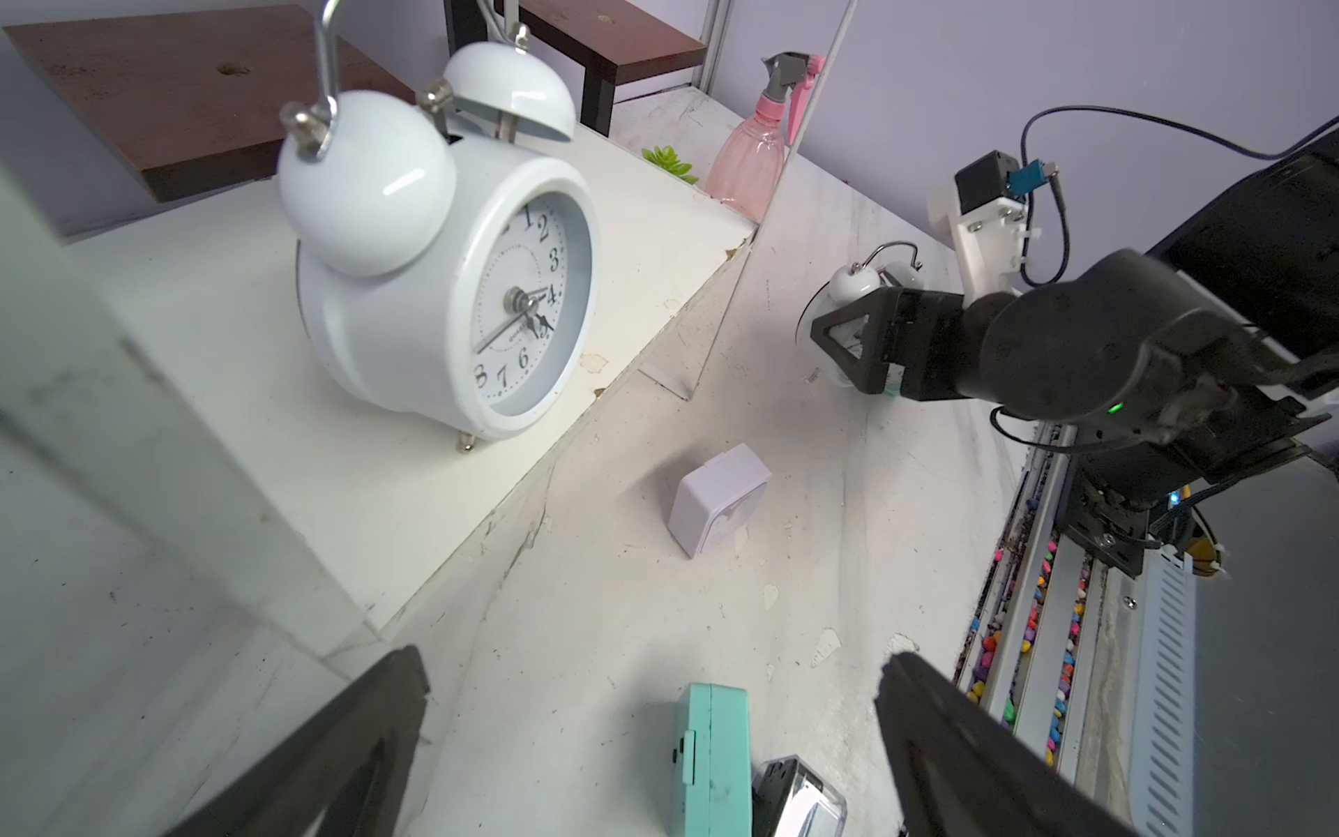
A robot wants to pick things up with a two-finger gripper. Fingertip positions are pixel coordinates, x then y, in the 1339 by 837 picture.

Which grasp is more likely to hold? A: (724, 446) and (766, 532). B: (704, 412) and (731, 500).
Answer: A

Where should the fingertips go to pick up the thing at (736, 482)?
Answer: [[688, 454], [748, 552]]

